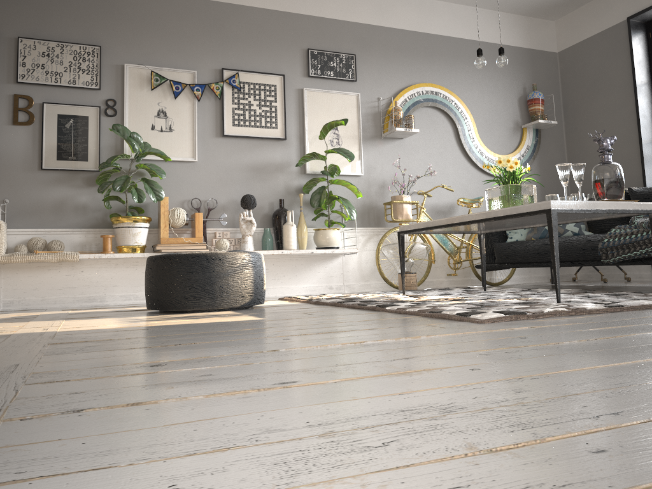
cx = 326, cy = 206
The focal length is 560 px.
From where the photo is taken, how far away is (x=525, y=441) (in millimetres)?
680

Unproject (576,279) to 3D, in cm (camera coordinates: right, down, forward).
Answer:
(270, 79, 608)

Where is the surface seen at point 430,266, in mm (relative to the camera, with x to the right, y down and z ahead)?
(983, 567, 5286)

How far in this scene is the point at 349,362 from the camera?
4.31ft

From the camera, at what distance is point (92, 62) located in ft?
14.8

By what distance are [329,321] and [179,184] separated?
2735 millimetres

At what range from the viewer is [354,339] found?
172 centimetres

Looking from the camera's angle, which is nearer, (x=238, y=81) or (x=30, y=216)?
(x=30, y=216)

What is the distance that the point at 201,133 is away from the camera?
190 inches

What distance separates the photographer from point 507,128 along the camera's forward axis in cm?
611

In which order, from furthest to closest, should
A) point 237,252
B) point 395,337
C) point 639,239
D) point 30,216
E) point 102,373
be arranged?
point 30,216 → point 639,239 → point 237,252 → point 395,337 → point 102,373

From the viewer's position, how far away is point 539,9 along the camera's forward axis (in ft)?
20.4

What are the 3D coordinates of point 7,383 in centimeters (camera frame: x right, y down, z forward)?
(-67, 37, 118)

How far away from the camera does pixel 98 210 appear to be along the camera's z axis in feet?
14.5

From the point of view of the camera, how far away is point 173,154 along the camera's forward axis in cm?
468

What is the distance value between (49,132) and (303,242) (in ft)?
7.14

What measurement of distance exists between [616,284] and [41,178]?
479 cm

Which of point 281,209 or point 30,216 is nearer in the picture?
point 30,216

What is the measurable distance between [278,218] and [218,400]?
152 inches

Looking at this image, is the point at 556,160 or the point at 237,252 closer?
the point at 237,252

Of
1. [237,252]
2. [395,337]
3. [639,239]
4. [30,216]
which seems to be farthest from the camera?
[30,216]

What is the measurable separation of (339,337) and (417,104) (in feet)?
13.9

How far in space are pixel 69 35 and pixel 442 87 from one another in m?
3.50
